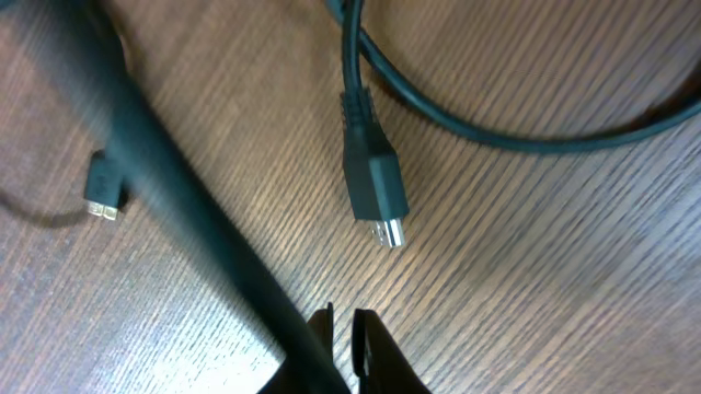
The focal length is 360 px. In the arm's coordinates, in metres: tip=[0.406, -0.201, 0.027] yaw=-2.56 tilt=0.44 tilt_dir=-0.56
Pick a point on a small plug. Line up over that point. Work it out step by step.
Small plug: pixel (102, 196)
Spot straight below the gripper: (366, 288)
Error right in the image: about -0.108 m
Error up in the image: about 0.033 m
Image right, in the arm's axes = (cos(yaw), sin(yaw)) = (cos(-2.56), sin(-2.56)) = (-0.836, -0.549)
Image up, in the arm's axes = (-sin(yaw), cos(yaw)) = (0.549, -0.836)
Move = error right * image right + error up * image up = -0.108 * (-0.836, -0.549) + 0.033 * (0.549, -0.836) = (0.108, 0.032) m
Target = tip + move = (0.406, -0.201) + (0.108, 0.032) = (0.514, -0.169) m
Distance to move = sqrt(0.108^2 + 0.032^2) = 0.113 m
Lined up before moving (within 0.02 m)? 0.113 >= 0.02, so no
